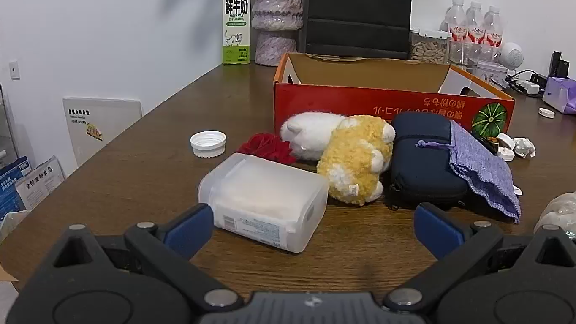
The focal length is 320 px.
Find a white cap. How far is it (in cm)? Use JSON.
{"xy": [208, 143], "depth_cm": 33.6}
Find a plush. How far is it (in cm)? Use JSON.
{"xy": [351, 158], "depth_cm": 25.8}
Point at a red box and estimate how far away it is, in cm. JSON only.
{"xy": [384, 103], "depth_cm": 37.1}
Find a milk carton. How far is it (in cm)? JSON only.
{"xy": [237, 23], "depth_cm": 77.5}
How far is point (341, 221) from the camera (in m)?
0.25
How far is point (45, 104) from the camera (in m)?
1.01
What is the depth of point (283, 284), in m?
0.19
